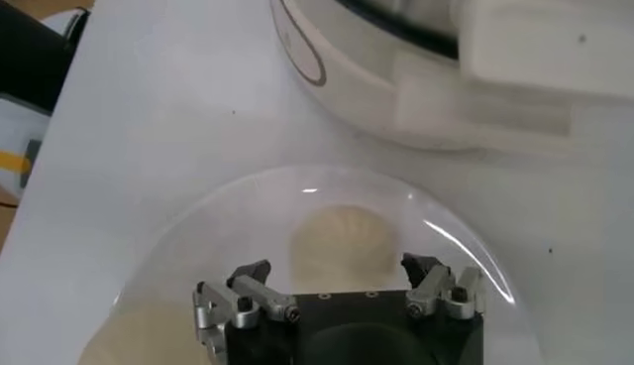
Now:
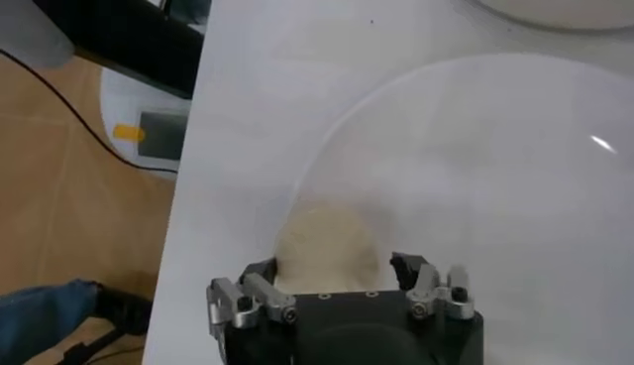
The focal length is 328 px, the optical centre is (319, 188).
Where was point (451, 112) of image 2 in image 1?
[291, 207]
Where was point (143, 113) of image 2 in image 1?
[31, 142]
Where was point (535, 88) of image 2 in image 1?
[366, 191]
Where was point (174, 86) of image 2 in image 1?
hidden
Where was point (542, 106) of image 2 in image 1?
[371, 208]
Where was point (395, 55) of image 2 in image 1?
[249, 143]
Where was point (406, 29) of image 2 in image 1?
[262, 119]
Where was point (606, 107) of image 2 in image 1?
[423, 213]
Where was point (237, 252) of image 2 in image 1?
[56, 343]
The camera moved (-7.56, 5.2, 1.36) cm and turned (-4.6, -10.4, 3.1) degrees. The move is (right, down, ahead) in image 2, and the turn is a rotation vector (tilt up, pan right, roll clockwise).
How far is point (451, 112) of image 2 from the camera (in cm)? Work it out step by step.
Same point in image 1: (291, 207)
Lens distortion: small
Corrected for the turn = (291, 207) rotated by (4.6, 10.4, -3.1) degrees = (351, 180)
Disparity in x = 351 − 451 = -100 px
Pixels from centre = 351 − 319 = 32 px
Depth = (focal length × move right − pixels from centre × move ahead) / disparity = (328 × (-7.56) − 32 × 1.36) / (-100) = (-2479.68 − 43.52) / (-100) = -2523.2 / (-100) = 25.2 cm
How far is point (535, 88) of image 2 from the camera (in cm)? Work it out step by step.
Same point in image 1: (366, 191)
Lens distortion: small
Corrected for the turn = (366, 191) rotated by (4.6, 10.4, -3.1) degrees = (429, 160)
Disparity in x = 429 − 535 = -106 px
Pixels from centre = 429 − 319 = 110 px
Depth = (focal length × move right − pixels from centre × move ahead) / disparity = (328 × (-7.56) − 110 × 1.36) / (-106) = (-2479.68 − 149.6) / (-106) = -2629.28 / (-106) = 24.8 cm
